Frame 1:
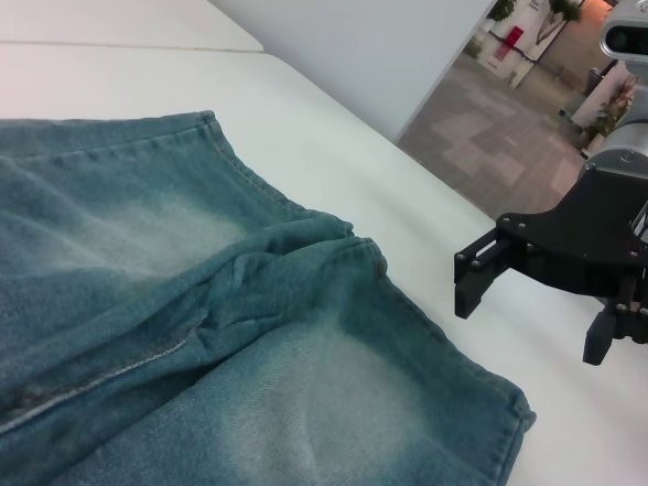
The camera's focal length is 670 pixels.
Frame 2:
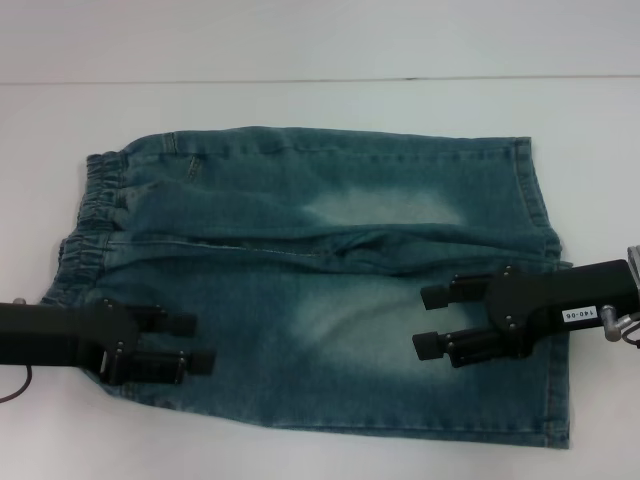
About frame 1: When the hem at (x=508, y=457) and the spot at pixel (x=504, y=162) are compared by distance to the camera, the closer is the hem at (x=508, y=457).
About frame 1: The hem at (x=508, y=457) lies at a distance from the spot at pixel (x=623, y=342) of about 37.7 cm.
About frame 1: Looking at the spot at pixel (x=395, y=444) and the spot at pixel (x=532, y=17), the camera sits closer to the spot at pixel (x=395, y=444).
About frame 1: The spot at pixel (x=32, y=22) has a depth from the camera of 54.8 cm.
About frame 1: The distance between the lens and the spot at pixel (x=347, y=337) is 40.6 cm.
